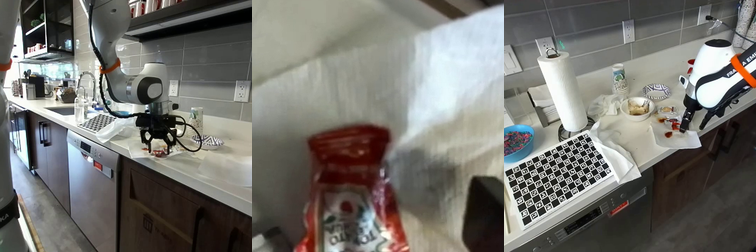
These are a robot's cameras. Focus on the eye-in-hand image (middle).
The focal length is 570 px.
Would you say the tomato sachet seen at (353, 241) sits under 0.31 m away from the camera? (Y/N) Y
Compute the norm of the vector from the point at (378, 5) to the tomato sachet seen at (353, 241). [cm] Around 6.6 cm, point to point.
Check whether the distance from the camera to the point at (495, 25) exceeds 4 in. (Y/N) Y
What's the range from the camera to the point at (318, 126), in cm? Estimated at 16.5 cm.
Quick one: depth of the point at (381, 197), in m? Approximately 0.168 m.
